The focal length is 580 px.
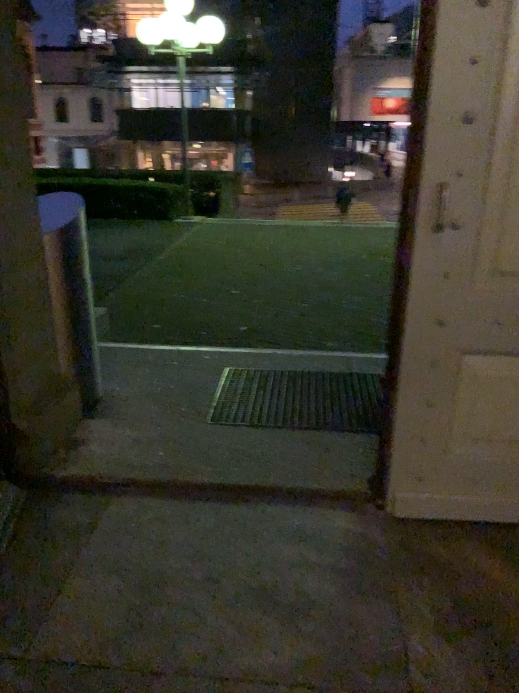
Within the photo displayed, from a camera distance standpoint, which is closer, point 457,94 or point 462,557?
point 457,94

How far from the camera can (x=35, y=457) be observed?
7.70 feet

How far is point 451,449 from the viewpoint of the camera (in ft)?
6.59

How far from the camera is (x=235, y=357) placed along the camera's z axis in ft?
12.1

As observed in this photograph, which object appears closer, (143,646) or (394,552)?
(143,646)

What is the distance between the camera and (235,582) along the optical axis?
1.82 metres

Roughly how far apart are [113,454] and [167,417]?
0.42m

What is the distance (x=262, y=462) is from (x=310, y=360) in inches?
49.4

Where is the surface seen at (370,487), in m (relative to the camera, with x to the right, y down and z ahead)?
(0.44, 0.58, 2.24)

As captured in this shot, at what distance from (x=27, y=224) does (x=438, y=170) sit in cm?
152

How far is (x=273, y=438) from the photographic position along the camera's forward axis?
2.65 m

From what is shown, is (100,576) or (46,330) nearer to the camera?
(100,576)

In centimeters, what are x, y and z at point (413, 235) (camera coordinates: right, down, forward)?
(49, -33, 183)

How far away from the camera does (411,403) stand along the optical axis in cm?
199

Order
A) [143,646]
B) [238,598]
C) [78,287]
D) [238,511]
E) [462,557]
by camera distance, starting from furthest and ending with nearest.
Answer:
1. [78,287]
2. [238,511]
3. [462,557]
4. [238,598]
5. [143,646]

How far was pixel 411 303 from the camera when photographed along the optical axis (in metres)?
1.88

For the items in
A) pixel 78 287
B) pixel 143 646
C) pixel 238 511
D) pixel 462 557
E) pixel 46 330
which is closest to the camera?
pixel 143 646

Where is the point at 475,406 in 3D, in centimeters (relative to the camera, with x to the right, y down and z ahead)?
(74, 23, 195)

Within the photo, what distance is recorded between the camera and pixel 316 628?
1660 millimetres

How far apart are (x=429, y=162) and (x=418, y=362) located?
0.64 m

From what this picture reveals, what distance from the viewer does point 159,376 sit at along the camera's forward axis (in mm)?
3344

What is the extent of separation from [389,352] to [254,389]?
1.24m

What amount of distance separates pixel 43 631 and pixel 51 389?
1047mm
